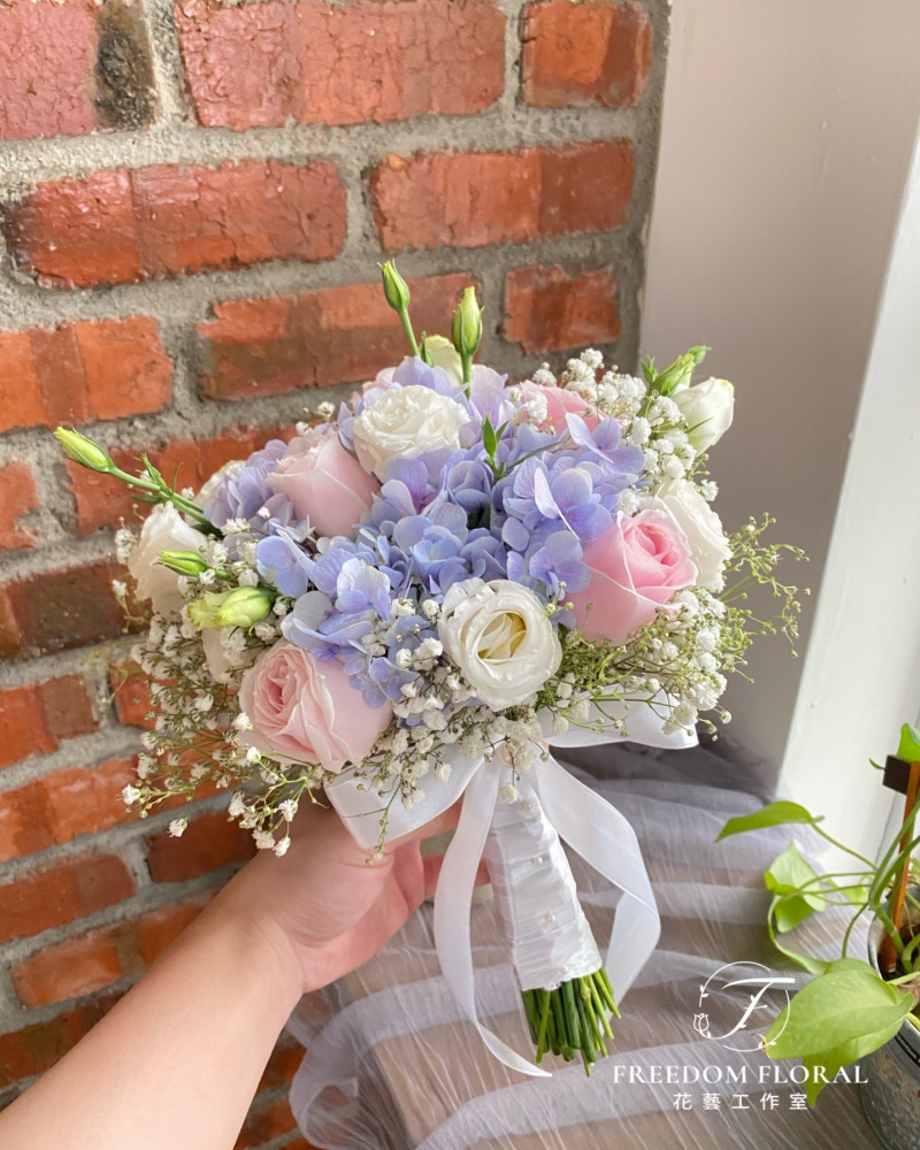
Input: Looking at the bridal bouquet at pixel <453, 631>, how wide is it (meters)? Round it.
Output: 0.31m
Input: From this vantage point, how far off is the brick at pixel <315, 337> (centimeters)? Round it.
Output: 82cm
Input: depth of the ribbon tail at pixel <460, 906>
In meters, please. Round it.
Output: 0.73m
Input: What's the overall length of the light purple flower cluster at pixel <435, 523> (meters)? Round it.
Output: 0.18m
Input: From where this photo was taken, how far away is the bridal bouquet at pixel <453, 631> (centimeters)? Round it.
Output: 59cm
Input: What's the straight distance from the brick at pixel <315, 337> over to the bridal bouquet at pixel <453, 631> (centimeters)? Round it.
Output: 30cm
